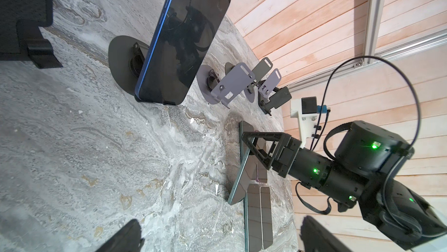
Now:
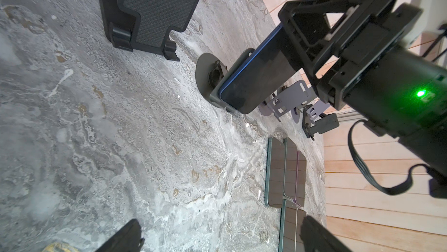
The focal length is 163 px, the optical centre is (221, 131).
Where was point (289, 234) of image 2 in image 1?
[254, 215]
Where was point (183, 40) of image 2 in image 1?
[74, 33]
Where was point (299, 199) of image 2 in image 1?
[262, 180]
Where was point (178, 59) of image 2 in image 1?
[59, 64]
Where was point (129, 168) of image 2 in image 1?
[6, 231]
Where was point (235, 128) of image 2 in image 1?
[176, 128]
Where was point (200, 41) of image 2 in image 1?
[104, 30]
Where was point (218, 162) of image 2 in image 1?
[158, 174]
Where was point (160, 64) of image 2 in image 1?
[36, 74]
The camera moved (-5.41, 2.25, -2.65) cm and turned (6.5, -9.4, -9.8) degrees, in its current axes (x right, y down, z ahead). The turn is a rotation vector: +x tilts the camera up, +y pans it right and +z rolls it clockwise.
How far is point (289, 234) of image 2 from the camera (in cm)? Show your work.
In image 1: (254, 215)
Lens distortion: small, but non-square pixels can throw off triangulation
Depth by eye ≈ 38.0 cm
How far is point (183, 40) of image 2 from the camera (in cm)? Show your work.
In image 1: (74, 33)
Lens distortion: small, but non-square pixels can throw off triangulation
Depth by eye ≈ 23.2 cm
